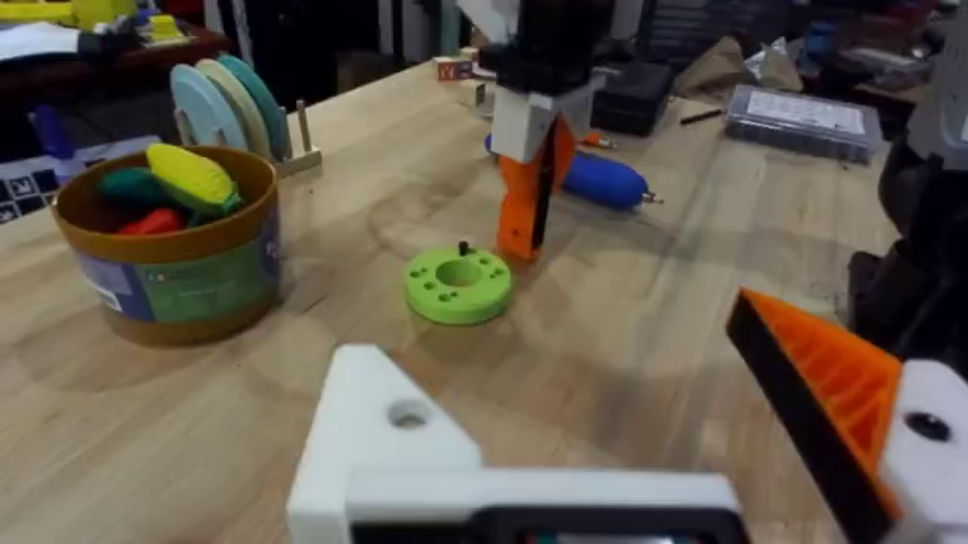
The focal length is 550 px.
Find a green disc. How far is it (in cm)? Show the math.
Position in the image: (456, 286)
Edge pixels: (404, 286), (510, 286)
Size in the image = 510 - 404 = 106 px
Real size ≈ 8.4 cm
Depth = focal length * real size / size in the image = 550 * 8.4 / 106 = 43.6 cm
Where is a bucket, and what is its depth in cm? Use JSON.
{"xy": [186, 281], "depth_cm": 36.5}
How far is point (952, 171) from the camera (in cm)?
34.6
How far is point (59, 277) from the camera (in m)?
0.450
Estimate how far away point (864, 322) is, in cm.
44.1
